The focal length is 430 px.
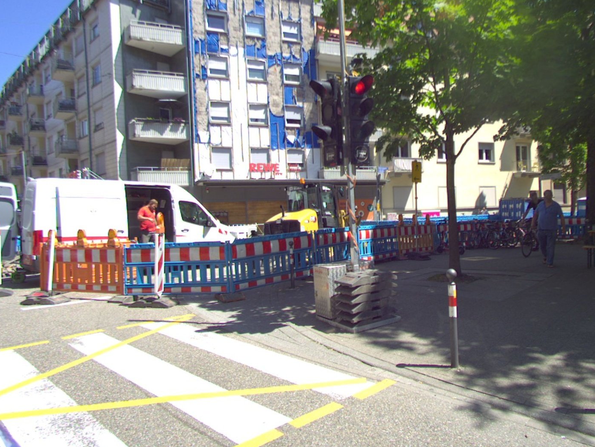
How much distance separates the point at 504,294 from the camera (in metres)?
6.81

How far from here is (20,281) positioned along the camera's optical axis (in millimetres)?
11558

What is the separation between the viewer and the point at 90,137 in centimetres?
2946

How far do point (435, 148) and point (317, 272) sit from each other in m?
3.48

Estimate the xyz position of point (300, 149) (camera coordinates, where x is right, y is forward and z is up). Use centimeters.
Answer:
(21, 2816, 471)

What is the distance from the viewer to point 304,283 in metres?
8.98

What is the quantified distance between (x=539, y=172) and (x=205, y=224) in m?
31.7

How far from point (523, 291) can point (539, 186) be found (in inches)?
1271

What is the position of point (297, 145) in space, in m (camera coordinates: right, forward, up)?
(0.00, 28.08, 4.95)

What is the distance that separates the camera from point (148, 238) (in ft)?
39.1

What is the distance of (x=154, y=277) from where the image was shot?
475 inches

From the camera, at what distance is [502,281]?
7916mm

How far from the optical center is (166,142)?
2677 cm

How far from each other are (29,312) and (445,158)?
26.6ft

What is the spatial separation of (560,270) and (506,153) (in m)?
27.8

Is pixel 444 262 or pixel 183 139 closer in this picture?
pixel 444 262

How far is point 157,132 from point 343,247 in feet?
62.8

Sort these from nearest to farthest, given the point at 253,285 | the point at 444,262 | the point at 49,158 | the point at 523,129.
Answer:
the point at 253,285 → the point at 444,262 → the point at 523,129 → the point at 49,158

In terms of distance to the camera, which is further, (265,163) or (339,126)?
(265,163)

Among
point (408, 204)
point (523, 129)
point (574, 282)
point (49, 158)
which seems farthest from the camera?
point (49, 158)

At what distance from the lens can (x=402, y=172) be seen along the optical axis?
30514 millimetres

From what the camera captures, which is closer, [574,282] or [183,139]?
[574,282]

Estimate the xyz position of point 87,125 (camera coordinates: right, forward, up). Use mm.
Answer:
(-14208, 30364, 6451)
